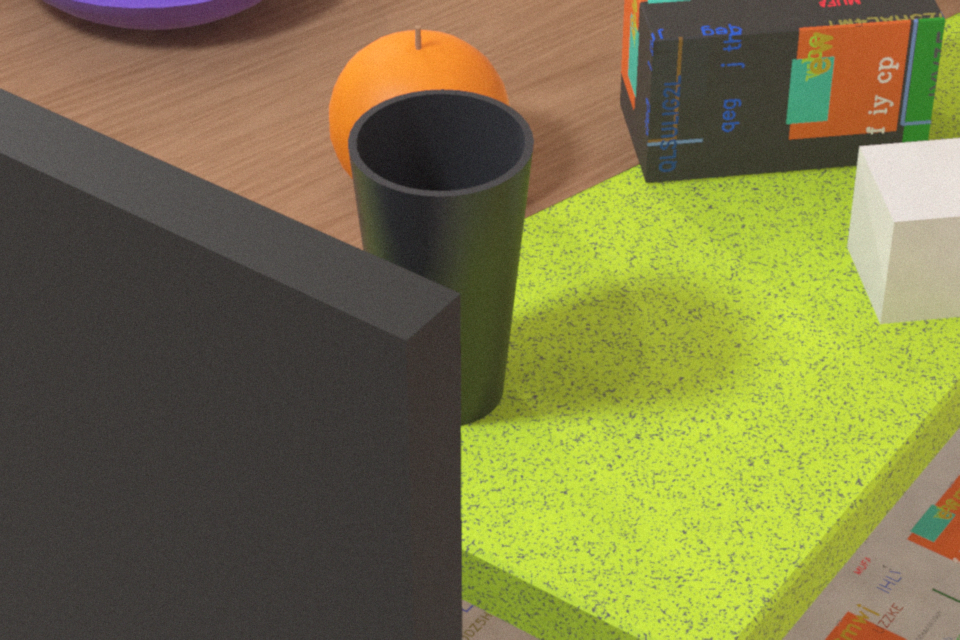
Seen from the camera, the box at x=774, y=82 lies at a depth of 998 mm.
The direct distance between the box at x=774, y=82 and the cup at x=450, y=223 works out to 222 mm.
Out of the surface at x=303, y=218 and the cup at x=450, y=223, closest to the camera is the cup at x=450, y=223.
The distance separating the surface at x=533, y=194 and the surface at x=303, y=218 is roughly 97 mm.
In the comparison between the surface at x=533, y=194 and the surface at x=878, y=547, the closer to the camera is the surface at x=533, y=194.
The nearer to the camera, of the surface at x=316, y=22 and the surface at x=388, y=85, is the surface at x=388, y=85.
The Euclidean distance from the surface at x=928, y=79 to the surface at x=388, y=85 measures 228 mm.
The surface at x=347, y=197 sits 1015 mm from the camera.
